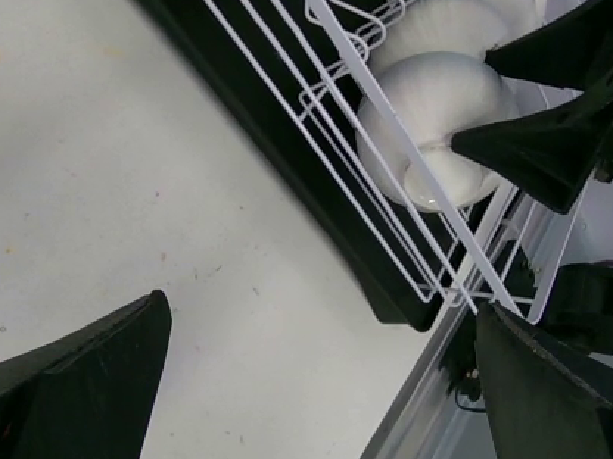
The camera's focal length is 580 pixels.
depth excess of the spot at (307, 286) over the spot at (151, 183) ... 8 cm
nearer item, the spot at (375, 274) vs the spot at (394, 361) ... the spot at (375, 274)
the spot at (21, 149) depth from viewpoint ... 34 cm
